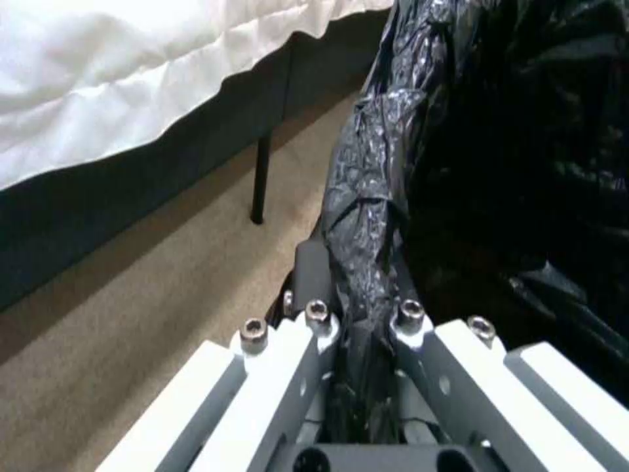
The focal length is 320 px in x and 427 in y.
- Where along the depth axis is the spot at (352,347), counting from the camera in centimeters? Leave out the unit.
= 9.4
- Where along the depth axis is the spot at (124,124), counting from the camera in centimeters? Leave out the unit.
= 23.1
- Where along the depth axis is the spot at (231,290), counting from the camera in centimeters? Leave out the unit.
= 59.5
- Where along the depth axis is the spot at (63,276), counting from the camera in centimeters? Leave out the unit.
= 52.8
- Where along the depth axis is the spot at (77,372), counting from the camera in centimeters? Leave out the unit.
= 45.4
